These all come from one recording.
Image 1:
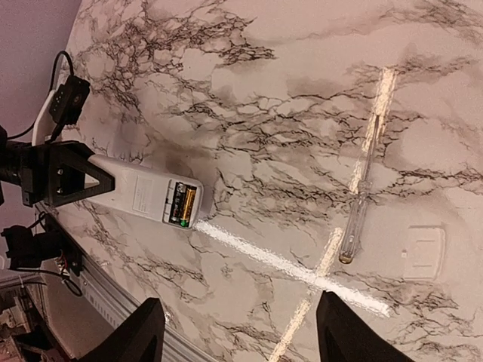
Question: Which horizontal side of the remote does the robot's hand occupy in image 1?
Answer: right

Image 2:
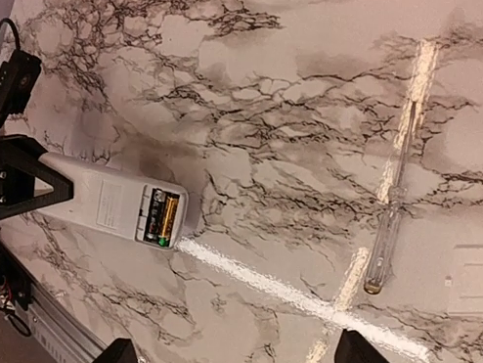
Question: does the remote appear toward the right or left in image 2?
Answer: left

